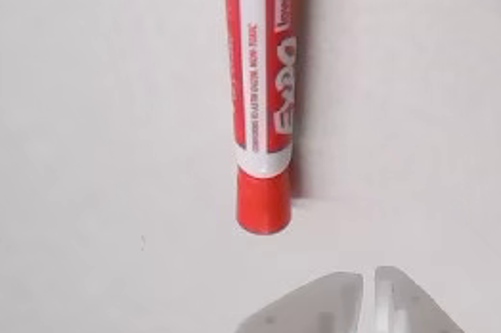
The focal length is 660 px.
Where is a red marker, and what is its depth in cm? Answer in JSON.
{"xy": [264, 16], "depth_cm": 15.6}
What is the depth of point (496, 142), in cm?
18.9
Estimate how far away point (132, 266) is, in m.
0.274
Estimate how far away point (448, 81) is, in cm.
17.9
